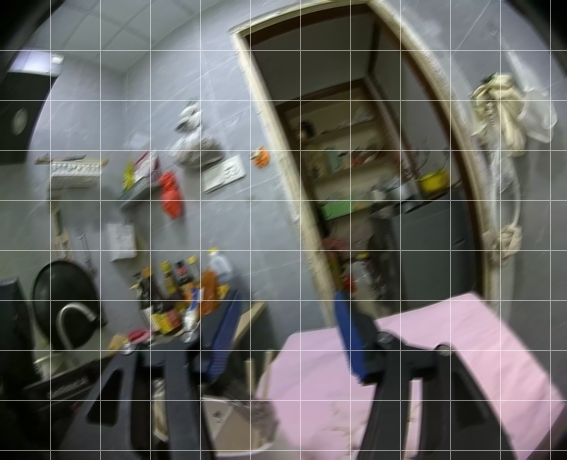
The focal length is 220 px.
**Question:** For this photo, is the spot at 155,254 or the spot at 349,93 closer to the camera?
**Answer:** the spot at 155,254

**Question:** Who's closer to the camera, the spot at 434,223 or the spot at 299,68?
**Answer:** the spot at 434,223

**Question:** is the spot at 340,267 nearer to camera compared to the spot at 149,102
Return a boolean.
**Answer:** false

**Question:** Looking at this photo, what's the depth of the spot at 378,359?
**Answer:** 71 millimeters

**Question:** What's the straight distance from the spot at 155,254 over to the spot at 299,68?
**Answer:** 1961 millimeters

